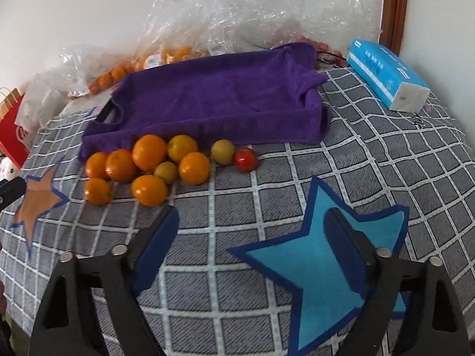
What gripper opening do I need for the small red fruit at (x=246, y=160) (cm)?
~2.2 centimeters
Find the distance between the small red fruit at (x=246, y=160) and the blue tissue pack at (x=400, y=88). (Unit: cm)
~23.9 centimeters
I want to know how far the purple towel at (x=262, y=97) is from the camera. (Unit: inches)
~11.8 inches
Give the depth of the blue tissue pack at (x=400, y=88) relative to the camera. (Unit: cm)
~22.5 centimeters
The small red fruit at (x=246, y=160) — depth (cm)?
~20.6 centimeters
